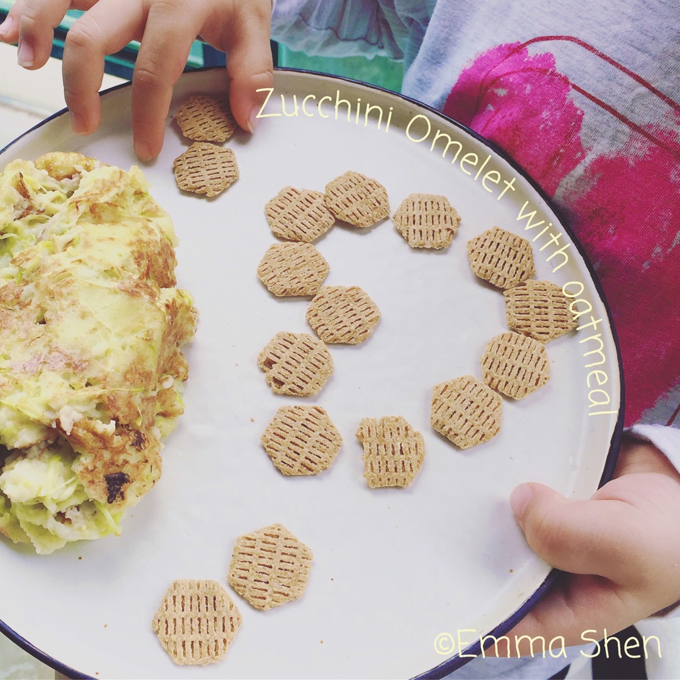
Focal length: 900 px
- the whole grain cereal piece @ column 269, row 567 est. width: 2.3 centimeters.
